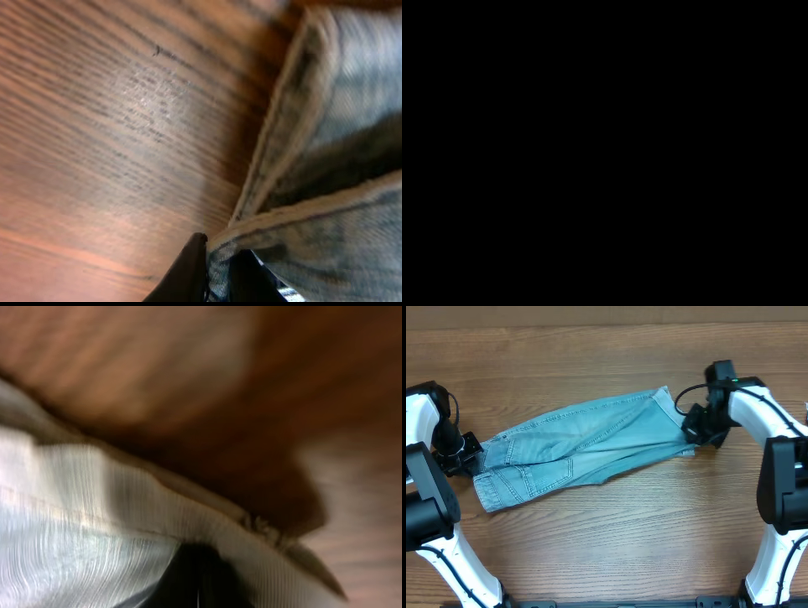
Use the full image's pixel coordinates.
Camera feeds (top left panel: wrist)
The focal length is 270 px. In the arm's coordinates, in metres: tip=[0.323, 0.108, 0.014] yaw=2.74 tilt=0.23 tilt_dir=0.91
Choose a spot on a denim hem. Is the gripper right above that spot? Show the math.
Denim hem: pixel (342, 197)
Spot straight below the gripper: (219, 196)
Error right in the image ≈ 0.044 m
Error up in the image ≈ 0.015 m
Image right, in the arm's axes = (cos(yaw), sin(yaw)) = (cos(2.74), sin(2.74)) = (-0.920, 0.391)
Image up, in the arm's axes = (-sin(yaw), cos(yaw)) = (-0.391, -0.920)
Move = error right · image right + error up · image up = 0.044 · (-0.920, 0.391) + 0.015 · (-0.391, -0.920) = (-0.046, 0.003) m
Target = tip + move = (0.323, 0.108) + (-0.046, 0.003) = (0.277, 0.111) m
Length of the move = √((-0.046)² + 0.003²) = 0.046 m
Lined up (within 0.02 m)? 0.046 ≥ 0.02, so no
